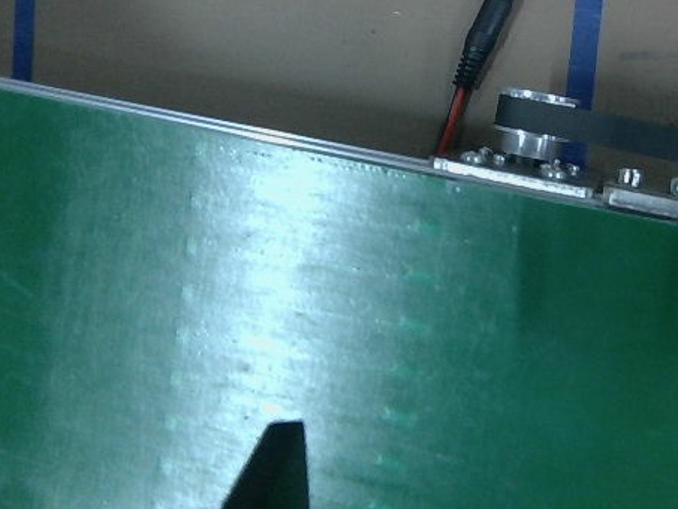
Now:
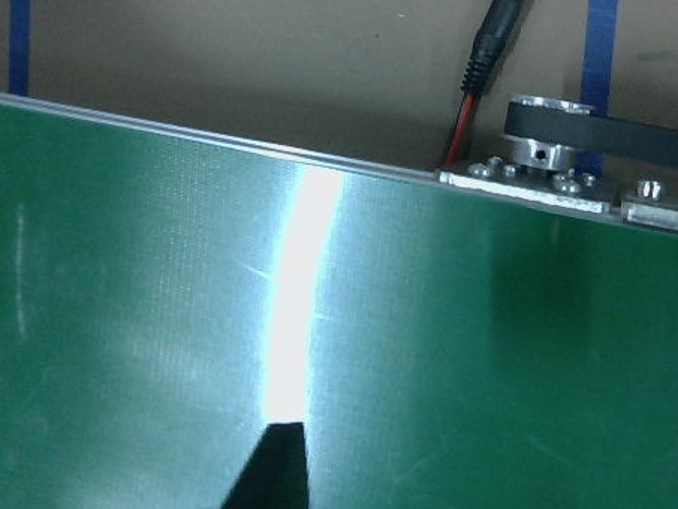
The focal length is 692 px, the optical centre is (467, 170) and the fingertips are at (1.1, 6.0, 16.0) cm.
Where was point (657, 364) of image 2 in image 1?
[637, 343]
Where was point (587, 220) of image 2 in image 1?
[571, 206]
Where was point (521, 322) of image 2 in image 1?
[509, 303]
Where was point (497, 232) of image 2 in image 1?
[487, 217]
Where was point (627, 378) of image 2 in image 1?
[609, 357]
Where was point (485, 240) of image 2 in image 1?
[476, 224]
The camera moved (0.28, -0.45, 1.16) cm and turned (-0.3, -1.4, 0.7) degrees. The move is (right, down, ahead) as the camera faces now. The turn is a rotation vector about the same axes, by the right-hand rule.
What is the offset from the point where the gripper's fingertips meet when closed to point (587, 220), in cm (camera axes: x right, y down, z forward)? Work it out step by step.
Match in image 1: (571, 206)
Lens distortion: small
Corrected for the turn = (571, 206) rotated by (0.3, 1.4, -0.7) degrees = (589, 201)
Disparity in y = 201 - 220 = -19 px
Pixels from centre = 201 - 170 = 31 px
Depth = (focal length * move down - pixels from centre * move ahead) / disparity = (692 * (-0.45) - 31 * 1.16) / (-19) = (-311.4 - 35.96) / (-19) = -347.36 / (-19) = 18.3 cm
Right of the camera = (x - centre x) * depth / focal length = (587 - 467) * 18.3 / 692 = 3.2 cm
Down from the camera = (y - centre y) * depth / focal length = (220 - 170) * 18.3 / 692 = 1.3 cm
Offset = (right, down, depth) - fingertips = (3.2, 1.3, 18.3) - (1.1, 6.0, 16.0) = (2.1, -4.7, 2.3) cm
Is that point where the fingertips would close? no
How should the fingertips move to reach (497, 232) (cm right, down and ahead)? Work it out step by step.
Match in image 1: (487, 217)
Lens distortion: small
Corrected for the turn = (487, 217) rotated by (0.3, 1.4, -0.7) degrees = (504, 213)
Disparity in y = 213 - 232 = -19 px
Pixels from centre = 213 - 170 = 43 px
Depth = (focal length * move down - pixels from centre * move ahead) / disparity = (692 * (-0.45) - 43 * 1.16) / (-19) = (-311.4 - 49.88) / (-19) = -361.28 / (-19) = 19.0 cm
Right of the camera = (x - centre x) * depth / focal length = (497 - 467) * 19.0 / 692 = 0.8 cm
Down from the camera = (y - centre y) * depth / focal length = (232 - 170) * 19.0 / 692 = 1.7 cm
Offset = (right, down, depth) - fingertips = (0.8, 1.7, 19.0) - (1.1, 6.0, 16.0) = (-0.3, -4.3, 3.0) cm
Is that point where the fingertips would close? no
